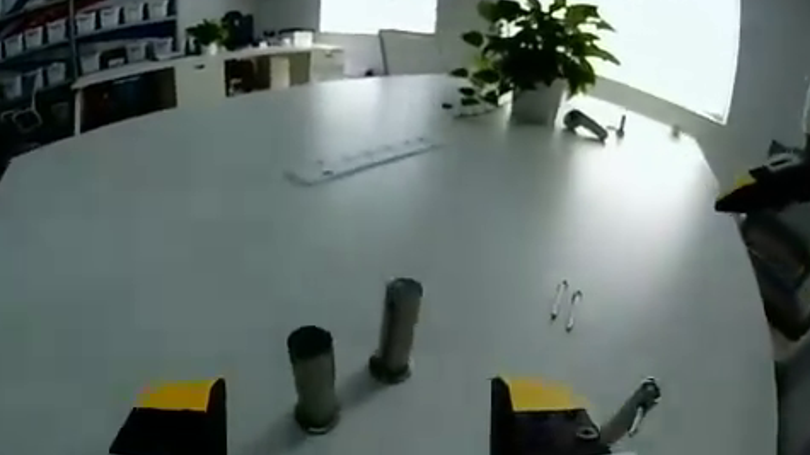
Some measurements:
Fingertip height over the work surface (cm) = 7.1
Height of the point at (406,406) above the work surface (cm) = 0.0
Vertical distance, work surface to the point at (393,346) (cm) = 3.0
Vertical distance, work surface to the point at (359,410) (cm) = 0.0
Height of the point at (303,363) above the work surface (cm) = 6.0
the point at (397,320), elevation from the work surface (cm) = 5.0
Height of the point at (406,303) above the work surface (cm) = 6.1
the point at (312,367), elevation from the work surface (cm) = 5.7
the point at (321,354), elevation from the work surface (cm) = 6.2
